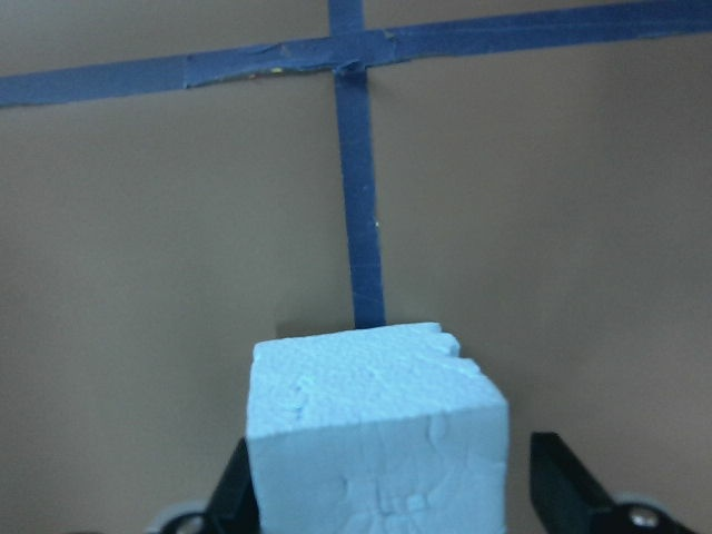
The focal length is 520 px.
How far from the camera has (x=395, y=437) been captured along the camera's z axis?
0.117 m

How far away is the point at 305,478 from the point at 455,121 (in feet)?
0.349

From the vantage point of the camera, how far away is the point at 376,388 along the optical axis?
0.127 meters

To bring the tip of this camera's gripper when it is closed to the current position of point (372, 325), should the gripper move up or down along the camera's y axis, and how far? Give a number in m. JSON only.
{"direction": "up", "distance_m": 0.039}

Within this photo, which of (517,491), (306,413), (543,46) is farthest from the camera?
(517,491)

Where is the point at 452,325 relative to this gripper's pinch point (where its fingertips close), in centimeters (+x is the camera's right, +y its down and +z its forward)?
(1.8, -3.9, 0.6)

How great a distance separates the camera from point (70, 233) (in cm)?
16.9

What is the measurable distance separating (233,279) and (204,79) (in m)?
0.062

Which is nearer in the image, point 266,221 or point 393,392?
point 393,392

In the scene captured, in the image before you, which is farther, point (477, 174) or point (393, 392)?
point (477, 174)

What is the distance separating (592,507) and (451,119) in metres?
0.107

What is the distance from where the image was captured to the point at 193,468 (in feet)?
0.599

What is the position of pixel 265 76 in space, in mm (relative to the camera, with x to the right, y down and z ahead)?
(-28, -57, 155)

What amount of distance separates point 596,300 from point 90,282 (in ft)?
0.537

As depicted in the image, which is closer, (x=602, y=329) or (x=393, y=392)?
(x=393, y=392)

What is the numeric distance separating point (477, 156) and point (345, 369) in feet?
0.244

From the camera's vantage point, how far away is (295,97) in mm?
155

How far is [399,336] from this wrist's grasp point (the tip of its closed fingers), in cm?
3.7

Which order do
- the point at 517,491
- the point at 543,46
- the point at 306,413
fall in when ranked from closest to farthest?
the point at 306,413 < the point at 543,46 < the point at 517,491

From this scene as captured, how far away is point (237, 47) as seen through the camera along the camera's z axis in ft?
0.504

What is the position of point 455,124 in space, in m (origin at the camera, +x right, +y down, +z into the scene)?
(0.029, -0.043, 0.154)

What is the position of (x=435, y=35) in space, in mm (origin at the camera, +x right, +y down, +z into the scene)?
(22, -67, 150)

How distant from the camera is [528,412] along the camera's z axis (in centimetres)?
17.0

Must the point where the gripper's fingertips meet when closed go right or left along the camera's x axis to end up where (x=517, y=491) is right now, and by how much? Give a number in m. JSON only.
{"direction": "right", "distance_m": 0.042}

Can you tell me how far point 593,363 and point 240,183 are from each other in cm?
12.6

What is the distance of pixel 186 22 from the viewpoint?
0.153 m

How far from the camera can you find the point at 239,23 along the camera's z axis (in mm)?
152
